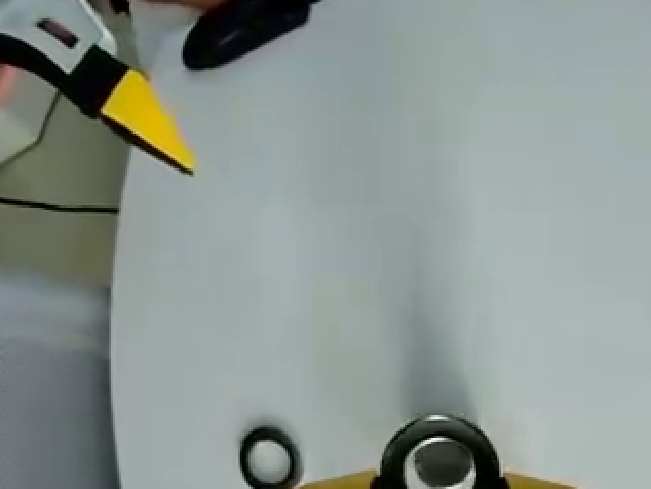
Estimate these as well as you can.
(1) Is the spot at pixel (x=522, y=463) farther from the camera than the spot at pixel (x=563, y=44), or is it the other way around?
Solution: The spot at pixel (x=563, y=44).
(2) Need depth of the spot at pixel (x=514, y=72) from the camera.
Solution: About 0.254 metres.
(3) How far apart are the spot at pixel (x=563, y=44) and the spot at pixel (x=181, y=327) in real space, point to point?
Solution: About 0.316 metres.
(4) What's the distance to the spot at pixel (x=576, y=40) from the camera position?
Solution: About 0.254 metres.
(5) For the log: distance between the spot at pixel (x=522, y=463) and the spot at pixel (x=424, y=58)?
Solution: About 0.257 metres.
